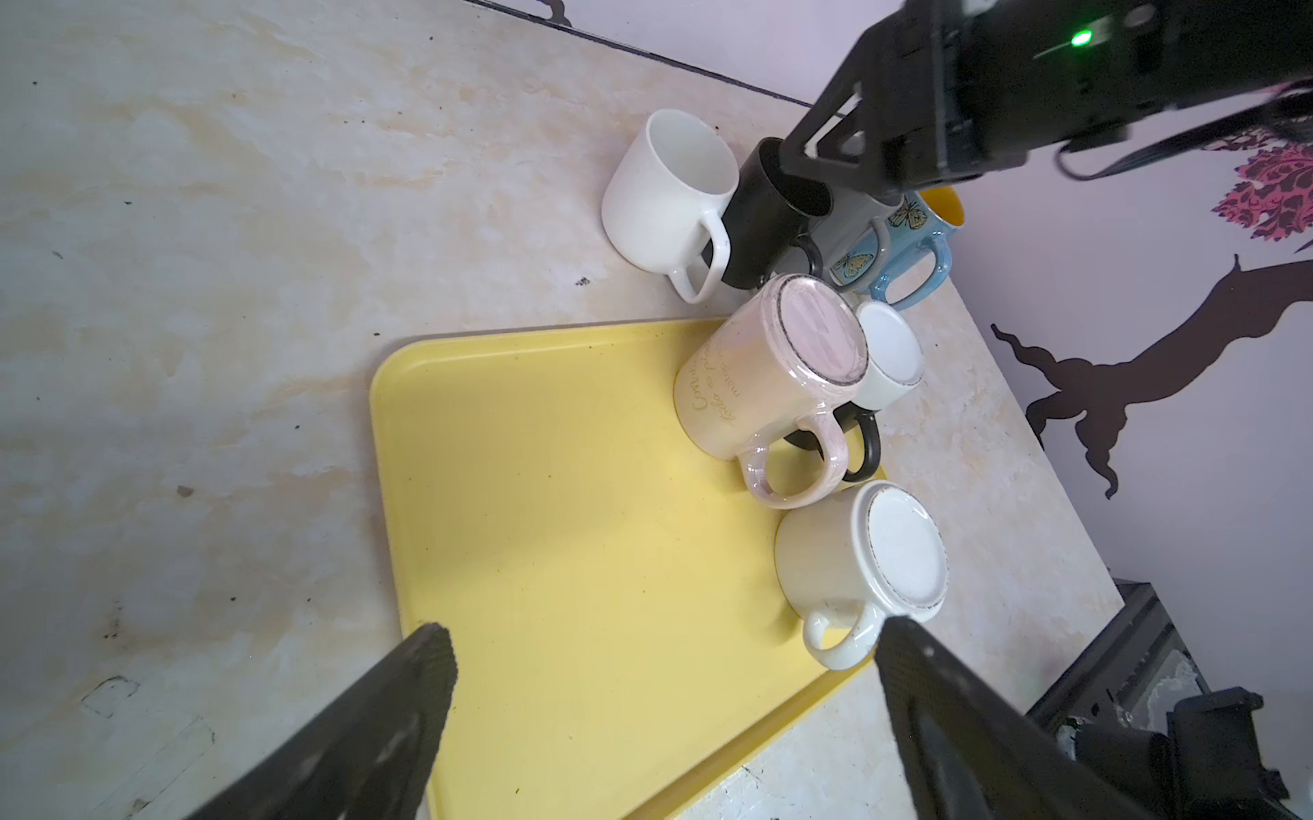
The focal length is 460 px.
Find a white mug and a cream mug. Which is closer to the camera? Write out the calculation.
White mug: pixel (672, 186), depth ≈ 32.8 cm
Cream mug: pixel (777, 368), depth ≈ 26.2 cm
Comparison: 26.2 < 32.8
Closer: cream mug
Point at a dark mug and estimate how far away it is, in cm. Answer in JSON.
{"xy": [777, 203], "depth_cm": 36.3}
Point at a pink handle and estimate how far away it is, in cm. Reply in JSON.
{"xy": [818, 422], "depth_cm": 27.3}
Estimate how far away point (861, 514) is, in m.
0.287
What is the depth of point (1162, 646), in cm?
52.5
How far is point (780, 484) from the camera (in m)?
0.369
